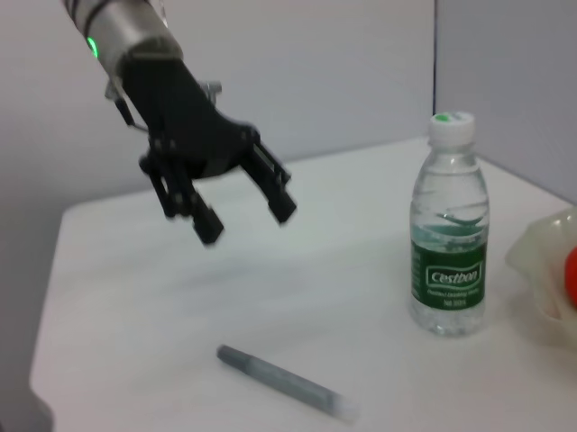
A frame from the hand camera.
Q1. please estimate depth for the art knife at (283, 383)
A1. 16.4 in

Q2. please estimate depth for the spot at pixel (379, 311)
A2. 19.6 in

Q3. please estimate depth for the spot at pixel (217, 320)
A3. 20.1 in

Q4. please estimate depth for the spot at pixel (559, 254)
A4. 19.4 in

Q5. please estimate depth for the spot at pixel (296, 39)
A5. 31.5 in

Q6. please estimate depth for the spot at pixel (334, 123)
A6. 34.5 in

